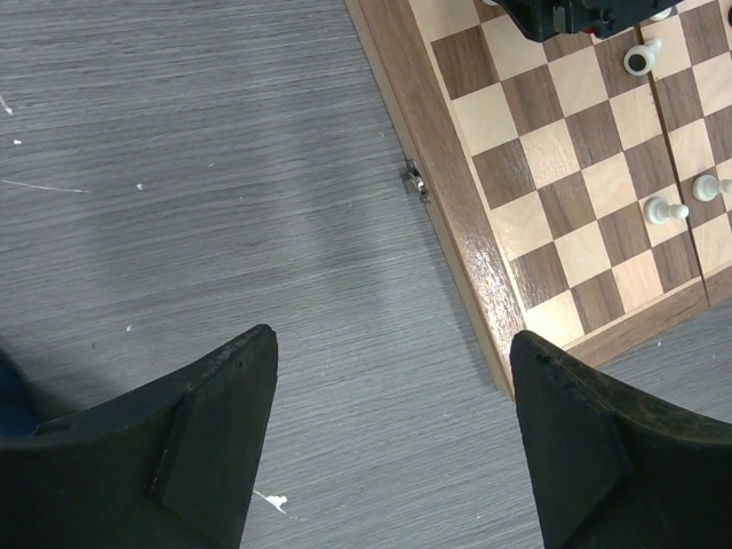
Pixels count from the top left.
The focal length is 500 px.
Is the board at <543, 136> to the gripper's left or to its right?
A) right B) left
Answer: A)
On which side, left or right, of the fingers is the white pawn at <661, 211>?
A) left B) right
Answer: B)
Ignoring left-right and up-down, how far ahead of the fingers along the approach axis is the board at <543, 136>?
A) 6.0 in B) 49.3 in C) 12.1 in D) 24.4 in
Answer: A)
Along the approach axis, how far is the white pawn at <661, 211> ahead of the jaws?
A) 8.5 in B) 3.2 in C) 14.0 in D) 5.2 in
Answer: D)
